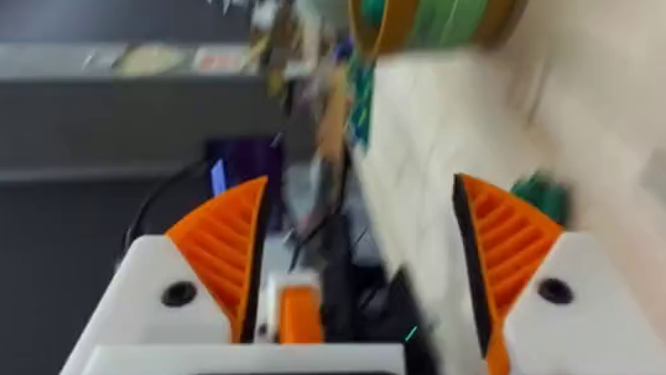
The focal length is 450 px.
Quick one: depth of point (x=530, y=318), in centimeters?
Looks like 9 centimeters.
From this vantage point, how far off is point (x=186, y=21), in centimeters?
Looks like 440 centimeters.
Depth reading at point (x=121, y=188), in centimeters?
It's roughly 415 centimeters from the lens.
